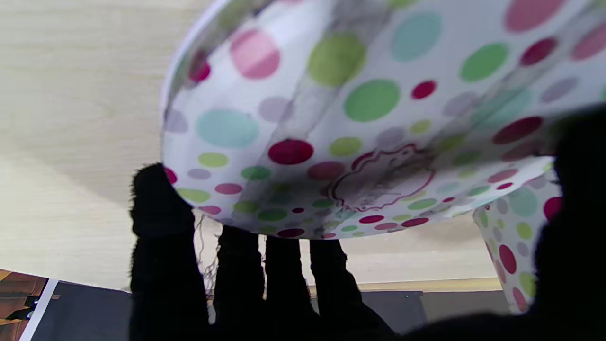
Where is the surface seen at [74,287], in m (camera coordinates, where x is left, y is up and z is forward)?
(0.391, -0.204, 0.443)

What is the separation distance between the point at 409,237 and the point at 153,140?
19.5 centimetres

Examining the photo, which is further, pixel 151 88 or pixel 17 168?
pixel 17 168

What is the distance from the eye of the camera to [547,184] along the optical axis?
0.113 metres

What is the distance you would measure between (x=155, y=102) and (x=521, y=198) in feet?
0.529

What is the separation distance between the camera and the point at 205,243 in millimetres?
213

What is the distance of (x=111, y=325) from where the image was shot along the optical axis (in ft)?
1.452

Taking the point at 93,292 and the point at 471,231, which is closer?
the point at 471,231

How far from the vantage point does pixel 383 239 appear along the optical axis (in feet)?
0.694

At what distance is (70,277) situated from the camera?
321mm

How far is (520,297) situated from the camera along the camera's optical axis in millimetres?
128

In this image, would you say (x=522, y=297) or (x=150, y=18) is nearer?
(x=150, y=18)

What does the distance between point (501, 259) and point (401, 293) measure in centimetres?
33.5

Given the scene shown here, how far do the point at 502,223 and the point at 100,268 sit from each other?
36.5 cm

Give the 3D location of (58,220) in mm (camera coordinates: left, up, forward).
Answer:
(148, -32, 158)

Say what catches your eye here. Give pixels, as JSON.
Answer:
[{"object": "round polka-dot lid", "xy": [359, 122]}]

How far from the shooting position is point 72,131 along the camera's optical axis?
0.284ft

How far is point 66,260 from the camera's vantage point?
0.804ft
